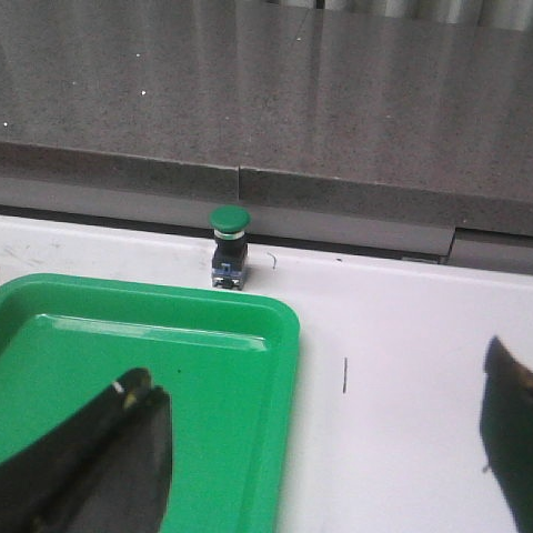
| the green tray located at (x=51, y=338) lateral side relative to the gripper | Left |
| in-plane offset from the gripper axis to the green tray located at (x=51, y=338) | 22.4cm to the left; 15.9cm down |
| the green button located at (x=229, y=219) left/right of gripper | Left |
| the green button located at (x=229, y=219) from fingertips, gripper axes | 8.1cm to the left; 7.6cm down; 38.3cm forward |
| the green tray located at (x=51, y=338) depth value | 46.5cm |
